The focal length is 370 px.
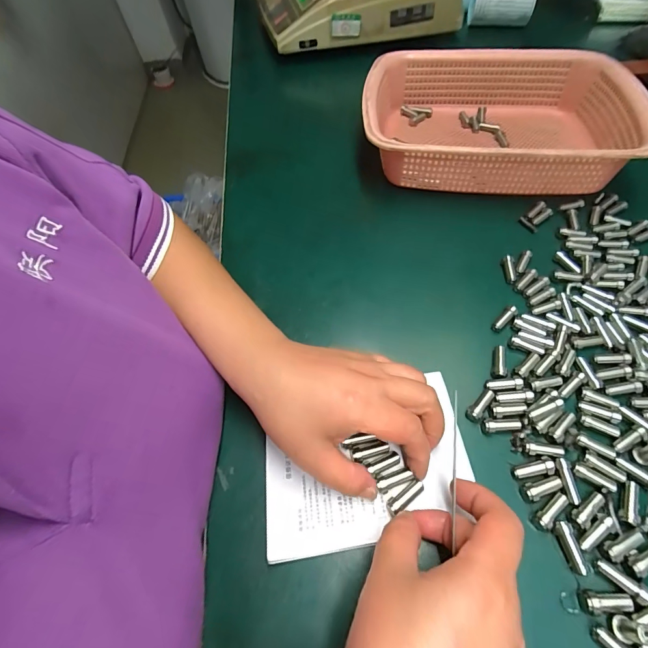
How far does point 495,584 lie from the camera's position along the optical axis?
17.1 cm

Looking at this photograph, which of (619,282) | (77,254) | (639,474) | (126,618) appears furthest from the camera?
(619,282)

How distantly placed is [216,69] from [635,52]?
6.784 feet

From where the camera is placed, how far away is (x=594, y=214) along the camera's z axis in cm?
36.7

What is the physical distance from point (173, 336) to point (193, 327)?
19 millimetres

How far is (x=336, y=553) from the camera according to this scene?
0.807ft

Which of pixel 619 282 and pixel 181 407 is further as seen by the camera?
pixel 619 282

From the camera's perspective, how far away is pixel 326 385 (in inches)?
9.28

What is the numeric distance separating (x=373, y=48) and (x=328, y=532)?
2.324 feet

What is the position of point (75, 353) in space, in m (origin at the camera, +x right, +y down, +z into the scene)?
(-0.124, 0.013, 0.197)

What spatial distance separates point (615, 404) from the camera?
271 mm

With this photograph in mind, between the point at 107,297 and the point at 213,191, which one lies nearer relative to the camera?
the point at 107,297

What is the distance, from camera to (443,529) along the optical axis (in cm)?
23.2

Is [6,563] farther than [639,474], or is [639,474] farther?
[639,474]

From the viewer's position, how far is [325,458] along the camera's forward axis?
239 millimetres

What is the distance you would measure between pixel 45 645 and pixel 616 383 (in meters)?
0.364

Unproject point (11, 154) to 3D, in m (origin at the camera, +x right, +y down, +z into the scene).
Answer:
(-0.162, -0.090, 0.194)

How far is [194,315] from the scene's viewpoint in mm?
273

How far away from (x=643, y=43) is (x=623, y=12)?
160mm

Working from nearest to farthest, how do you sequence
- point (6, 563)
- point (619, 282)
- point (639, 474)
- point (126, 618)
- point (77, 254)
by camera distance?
point (6, 563), point (126, 618), point (77, 254), point (639, 474), point (619, 282)

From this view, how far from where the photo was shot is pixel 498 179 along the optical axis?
0.367 meters

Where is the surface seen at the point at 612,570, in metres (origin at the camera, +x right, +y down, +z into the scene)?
(0.172, 0.143, 0.227)
